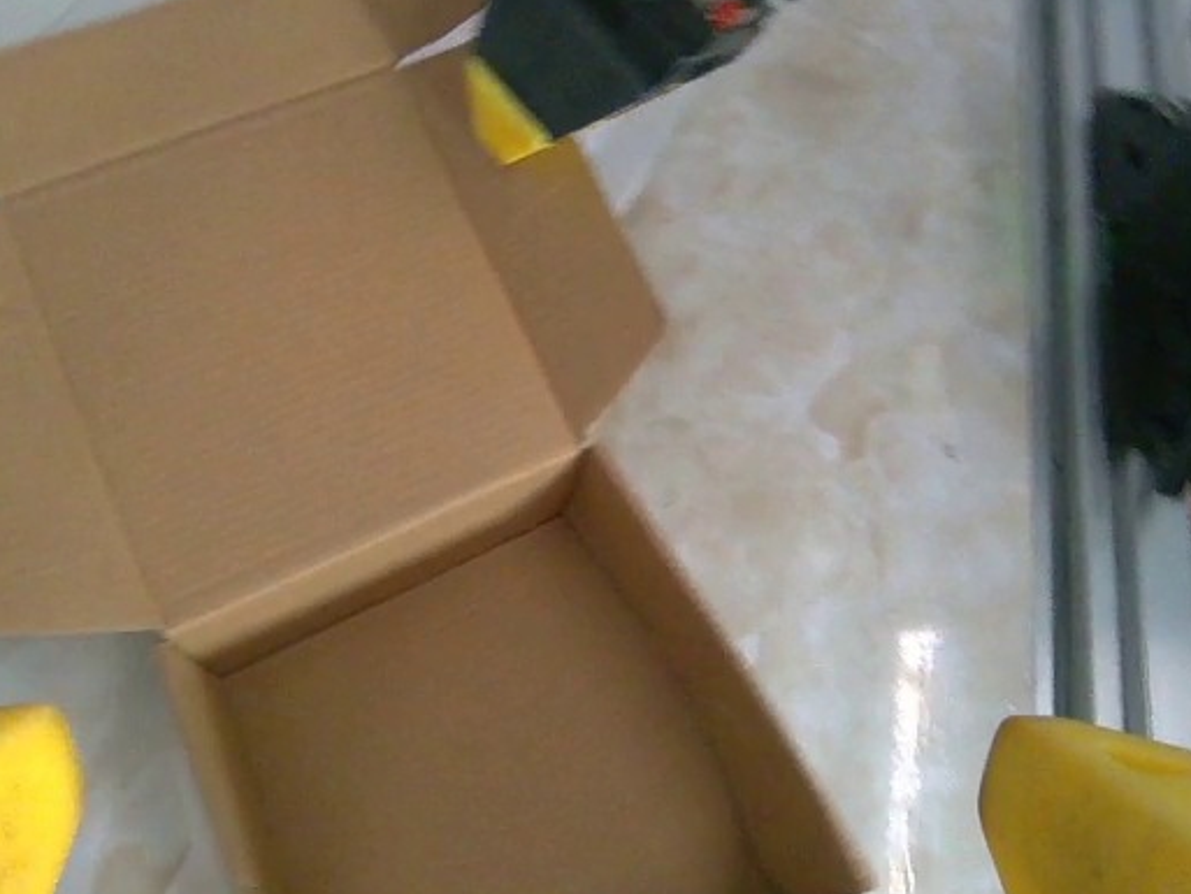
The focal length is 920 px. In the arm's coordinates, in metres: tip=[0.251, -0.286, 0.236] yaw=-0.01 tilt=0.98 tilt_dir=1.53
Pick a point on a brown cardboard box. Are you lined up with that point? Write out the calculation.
Brown cardboard box: pixel (254, 384)
Spot straight below the gripper: (497, 889)
Offset right in the image ≈ -0.081 m
Offset up in the image ≈ 0.141 m
Image right, in the arm's axes = (cos(yaw), sin(yaw)) = (cos(-0.01), sin(-0.01)) = (1.000, -0.010)
Image up, in the arm's axes = (-sin(yaw), cos(yaw)) = (0.010, 1.000)
Move = offset right × image right + offset up × image up = -0.081 × (1.000, -0.010) + 0.141 × (0.010, 1.000) = (-0.080, 0.142) m
Target = tip + move = (0.251, -0.286) + (-0.080, 0.142) = (0.171, -0.144) m
Distance to move = √((-0.080)² + 0.142²) = 0.163 m
Lined up (within 0.02 m)? 0.163 ≥ 0.02, so no
